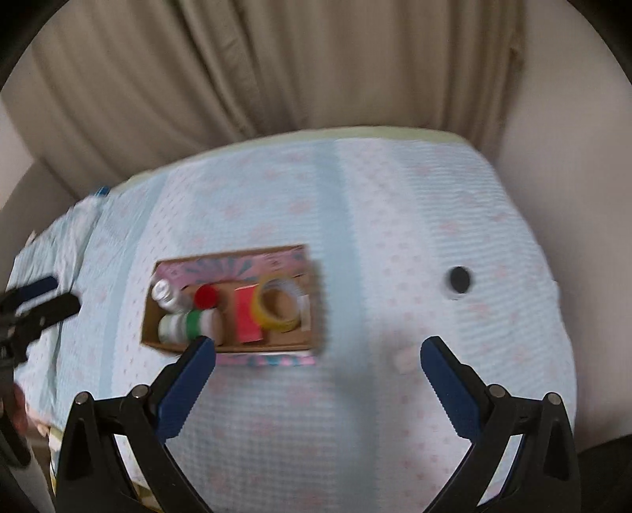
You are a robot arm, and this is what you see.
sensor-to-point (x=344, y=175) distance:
21 inches
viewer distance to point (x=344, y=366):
14 inches
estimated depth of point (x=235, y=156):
25 inches
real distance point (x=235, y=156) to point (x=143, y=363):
23 inches
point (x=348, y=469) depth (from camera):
10 inches
